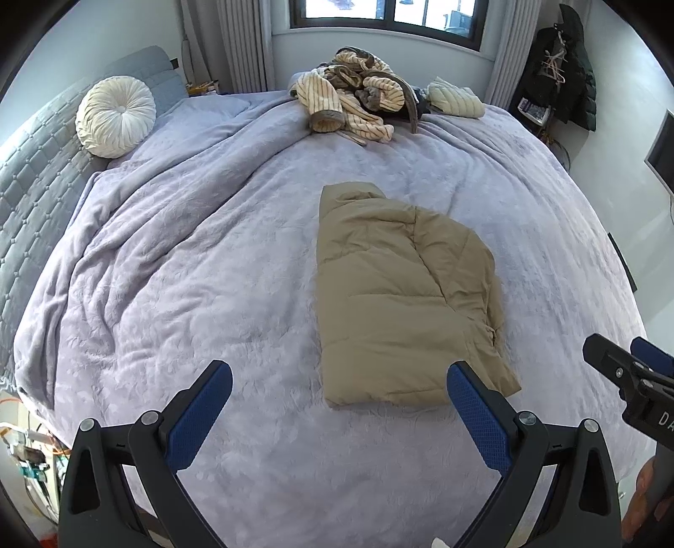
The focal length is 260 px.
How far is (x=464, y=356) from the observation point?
0.912ft

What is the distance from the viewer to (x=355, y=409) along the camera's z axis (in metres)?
0.344

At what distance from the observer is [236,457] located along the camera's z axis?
0.300 metres

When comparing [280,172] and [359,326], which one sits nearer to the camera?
[359,326]

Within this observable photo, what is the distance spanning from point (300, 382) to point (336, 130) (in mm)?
773

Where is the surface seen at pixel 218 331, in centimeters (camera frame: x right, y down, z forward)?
(-20.5, 7.6, 41.0)

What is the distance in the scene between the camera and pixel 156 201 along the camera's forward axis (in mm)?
536

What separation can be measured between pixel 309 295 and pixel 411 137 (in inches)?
26.04

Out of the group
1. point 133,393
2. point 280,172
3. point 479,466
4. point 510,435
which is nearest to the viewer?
point 510,435

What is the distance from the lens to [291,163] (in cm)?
66.1

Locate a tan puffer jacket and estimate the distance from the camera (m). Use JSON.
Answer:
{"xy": [400, 295], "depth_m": 0.324}

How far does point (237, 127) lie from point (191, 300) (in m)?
0.667

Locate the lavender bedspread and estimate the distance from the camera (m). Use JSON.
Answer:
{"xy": [211, 253], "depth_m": 0.508}

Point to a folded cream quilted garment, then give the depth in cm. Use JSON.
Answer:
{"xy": [455, 99], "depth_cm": 83.5}

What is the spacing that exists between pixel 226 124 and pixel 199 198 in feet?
1.458

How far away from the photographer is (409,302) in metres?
0.318

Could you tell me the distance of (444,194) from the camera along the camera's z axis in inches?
22.94

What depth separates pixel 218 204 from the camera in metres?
0.560

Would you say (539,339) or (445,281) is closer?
(445,281)

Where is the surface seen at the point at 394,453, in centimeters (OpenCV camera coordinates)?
(7.9, 23.0, 30.4)

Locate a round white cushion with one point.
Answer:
(116, 116)
